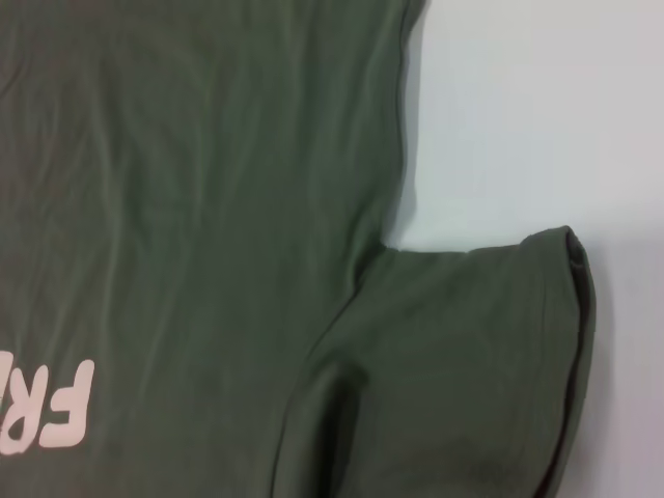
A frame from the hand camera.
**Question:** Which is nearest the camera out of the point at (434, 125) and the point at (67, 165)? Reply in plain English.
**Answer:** That would be the point at (434, 125).

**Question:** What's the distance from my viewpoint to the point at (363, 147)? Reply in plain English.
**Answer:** Somewhere near 30.9 centimeters.

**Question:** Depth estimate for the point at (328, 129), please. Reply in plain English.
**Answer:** It's roughly 32.6 centimeters from the lens.

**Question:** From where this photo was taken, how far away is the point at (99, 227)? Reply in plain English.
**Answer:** It's roughly 38.9 centimeters from the lens.

